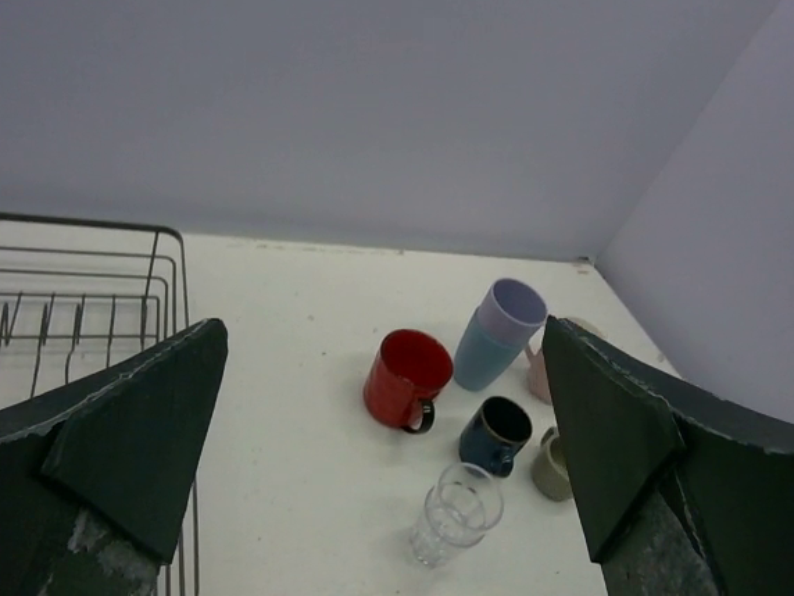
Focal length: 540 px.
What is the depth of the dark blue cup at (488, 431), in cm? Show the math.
Physical size: about 6.2 cm
Edges: (469, 421), (519, 448)
Size in the image = sqrt((519 - 469)^2 + (448 - 421)^2) = 57 px
Depth = focal length * physical size / size in the image = 540 * 6.2 / 57 = 58.7 cm
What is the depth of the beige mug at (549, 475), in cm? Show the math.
Physical size: about 6.8 cm
Edges: (542, 438), (554, 498)
Size in the image = sqrt((554 - 542)^2 + (498 - 438)^2) = 61 px
Depth = focal length * physical size / size in the image = 540 * 6.8 / 61 = 60.2 cm
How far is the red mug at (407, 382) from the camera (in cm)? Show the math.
Physical size: about 11.3 cm
Edges: (390, 426), (426, 336)
Size in the image = sqrt((426 - 390)^2 + (426 - 336)^2) = 97 px
Depth = focal length * physical size / size in the image = 540 * 11.3 / 97 = 62.9 cm
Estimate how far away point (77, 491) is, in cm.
8.1
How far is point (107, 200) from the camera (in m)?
0.73
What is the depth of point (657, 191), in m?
1.06
